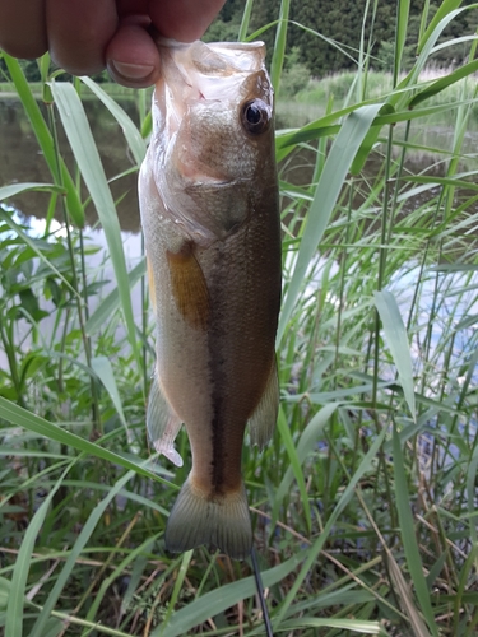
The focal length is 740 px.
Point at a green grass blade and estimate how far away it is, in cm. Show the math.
Position in the image: (97, 191)
Edges: (64, 84), (138, 365)
Span in pixels = sqrt((138 - 64)^2 + (365 - 84)^2) = 291 px
Real span ≈ 17.0 cm
Distance from the camera = focal length * real span / span in pixels = 740 * 17.0 / 291 = 43.2 cm
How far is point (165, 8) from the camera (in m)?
0.373
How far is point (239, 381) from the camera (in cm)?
40.8
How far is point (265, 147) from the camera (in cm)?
38.9
